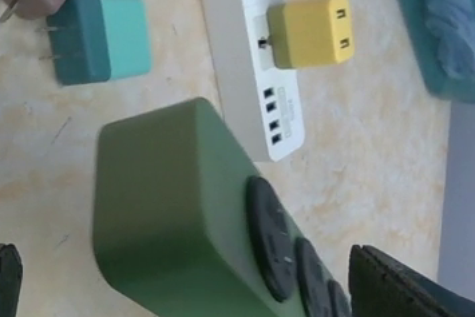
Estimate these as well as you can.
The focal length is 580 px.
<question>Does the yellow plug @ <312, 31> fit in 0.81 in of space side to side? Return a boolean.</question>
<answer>false</answer>
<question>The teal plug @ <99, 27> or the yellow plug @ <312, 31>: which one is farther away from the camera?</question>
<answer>I'd go with the yellow plug.</answer>
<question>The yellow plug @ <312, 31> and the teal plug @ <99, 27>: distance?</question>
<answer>I get 5.7 in.</answer>
